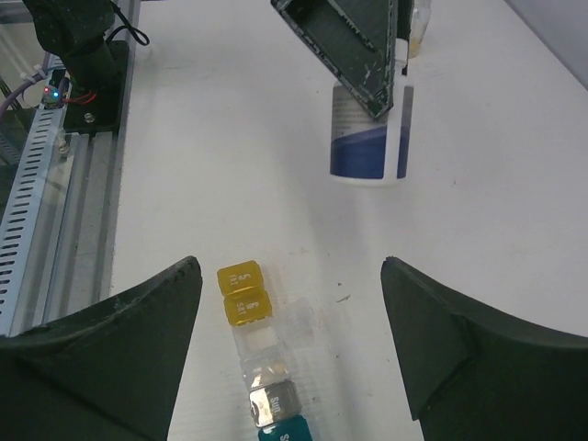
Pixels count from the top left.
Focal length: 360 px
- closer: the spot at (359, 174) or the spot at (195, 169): the spot at (359, 174)
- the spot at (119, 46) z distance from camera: 561 millimeters
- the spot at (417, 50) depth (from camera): 585 millimeters
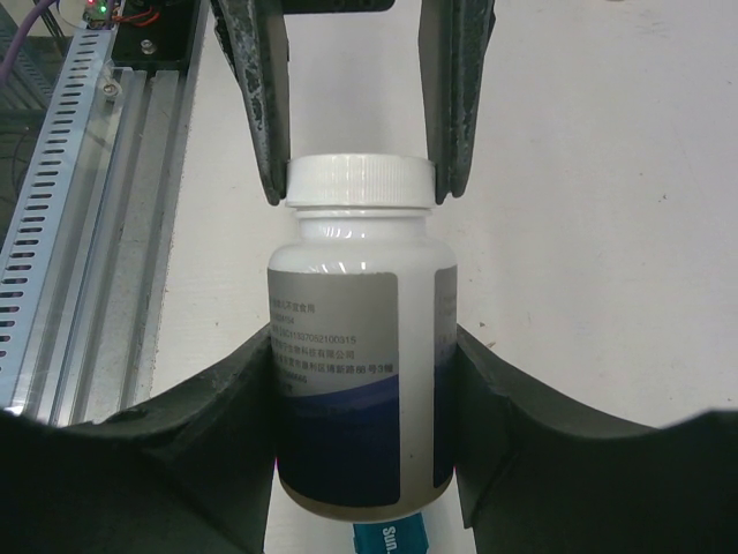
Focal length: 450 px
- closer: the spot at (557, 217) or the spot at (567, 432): the spot at (567, 432)
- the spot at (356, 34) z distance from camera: 450 millimeters
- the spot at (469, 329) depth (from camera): 325 millimeters
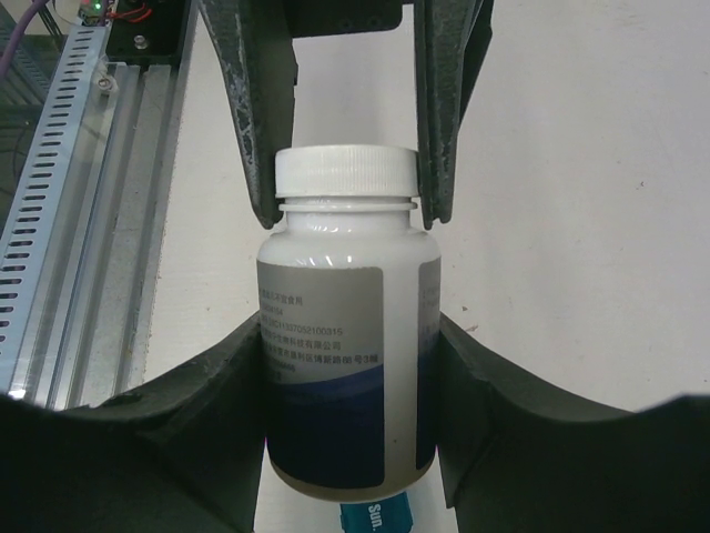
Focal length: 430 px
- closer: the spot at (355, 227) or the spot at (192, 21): the spot at (355, 227)
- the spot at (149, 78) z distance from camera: 416 millimeters
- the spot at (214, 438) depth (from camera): 84 millimeters
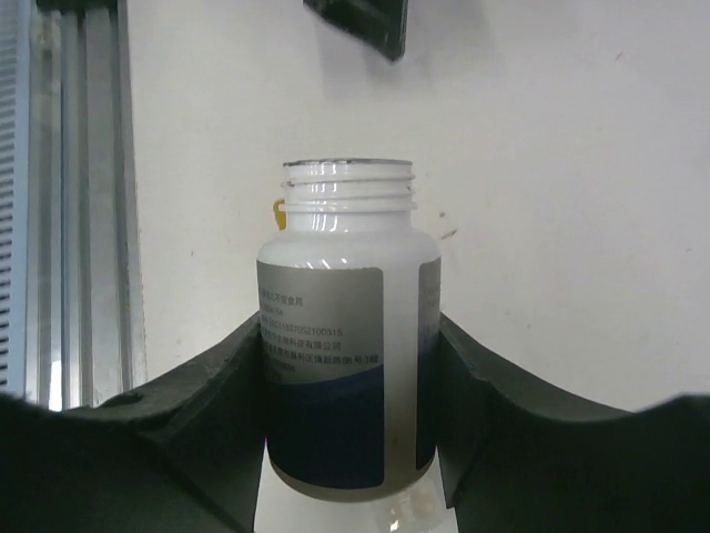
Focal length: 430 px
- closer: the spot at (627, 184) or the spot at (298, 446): the spot at (298, 446)
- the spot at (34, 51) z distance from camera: 387 millimeters
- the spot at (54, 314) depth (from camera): 320 millimeters
